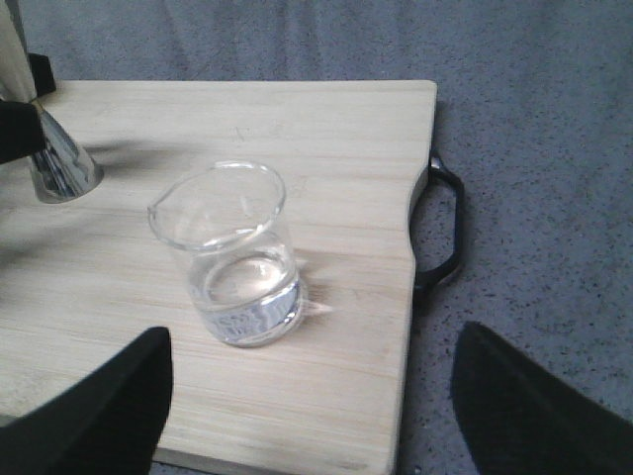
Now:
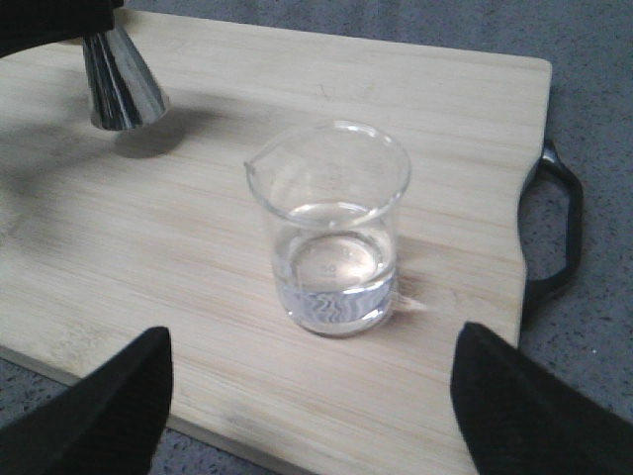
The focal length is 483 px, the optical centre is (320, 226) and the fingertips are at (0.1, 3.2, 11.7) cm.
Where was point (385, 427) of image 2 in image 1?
[296, 414]
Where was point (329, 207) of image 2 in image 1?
[229, 235]
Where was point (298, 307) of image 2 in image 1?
[217, 325]
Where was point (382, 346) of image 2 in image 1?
[295, 348]
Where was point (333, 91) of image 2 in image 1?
[248, 132]
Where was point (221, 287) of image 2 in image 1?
[151, 321]
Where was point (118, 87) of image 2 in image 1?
[55, 167]
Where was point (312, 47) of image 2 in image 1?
[226, 95]
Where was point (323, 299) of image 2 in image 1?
[238, 314]
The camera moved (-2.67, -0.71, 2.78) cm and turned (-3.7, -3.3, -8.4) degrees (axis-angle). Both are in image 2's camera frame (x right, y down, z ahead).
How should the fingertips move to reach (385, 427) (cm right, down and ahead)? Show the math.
Same point in image 1: (296, 414)
Lens distortion: small
With the camera's turn undone = (296, 414) rotated by (3.7, 3.3, 8.4) degrees = (300, 375)
Shift in x = 300 - 385 = -85 px
Pixels from centre = 300 - 320 = -20 px
Depth = (focal length * move right - pixels from centre * move ahead) / shift = (483 * (-2.67) - (-20) * 2.78) / (-85) = (-1289.61 - (-55.6)) / (-85) = -1234.01 / (-85) = 14.5 cm
Right of the camera = (x - centre x) * depth / focal length = (385 - 320) * 14.5 / 483 = 2.0 cm
Down from the camera = (y - centre y) * depth / focal length = (427 - 226) * 14.5 / 483 = 6.0 cm
From the fingertips = (right, down, depth) - fingertips = (2.0, 6.0, 14.5) - (0.1, 3.2, 11.7) = (1.9, 2.8, 2.8) cm
Between the fingers? no
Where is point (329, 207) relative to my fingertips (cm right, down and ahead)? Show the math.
Same point in image 1: (229, 235)
Lens distortion: small
With the camera's turn undone = (229, 235) rotated by (3.7, 3.3, 8.4) degrees = (259, 193)
Shift in x = 259 - 329 = -70 px
Pixels from centre = 259 - 320 = -61 px
Depth = (focal length * move right - pixels from centre * move ahead) / shift = (483 * (-2.67) - (-61) * 2.78) / (-70) = (-1289.61 - (-169.58)) / (-70) = -1120.03 / (-70) = 16.0 cm
Right of the camera = (x - centre x) * depth / focal length = (329 - 320) * 16.0 / 483 = 0.3 cm
Down from the camera = (y - centre y) * depth / focal length = (207 - 226) * 16.0 / 483 = -0.6 cm
From the fingertips = (right, down, depth) - fingertips = (0.3, -0.6, 16.0) - (0.1, 3.2, 11.7) = (0.2, -3.8, 4.3) cm
Between the fingers? no
